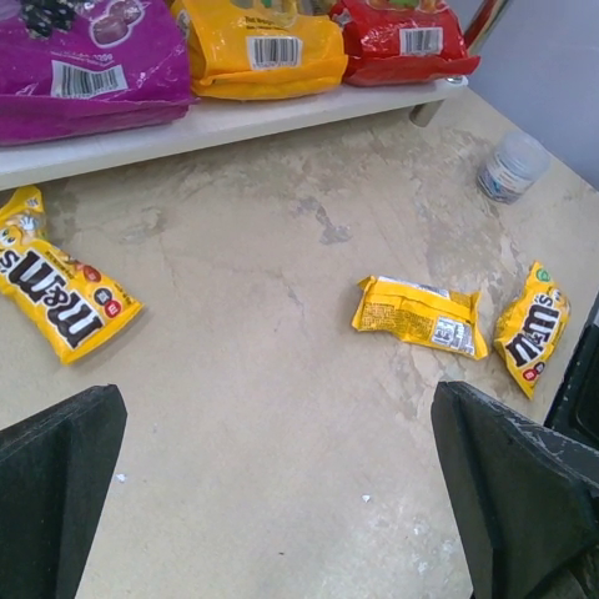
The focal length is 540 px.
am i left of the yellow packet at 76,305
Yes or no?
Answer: no
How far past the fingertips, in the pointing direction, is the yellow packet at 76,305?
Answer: about 0.153 m
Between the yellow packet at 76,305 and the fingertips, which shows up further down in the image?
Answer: the fingertips
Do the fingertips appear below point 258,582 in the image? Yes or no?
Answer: no
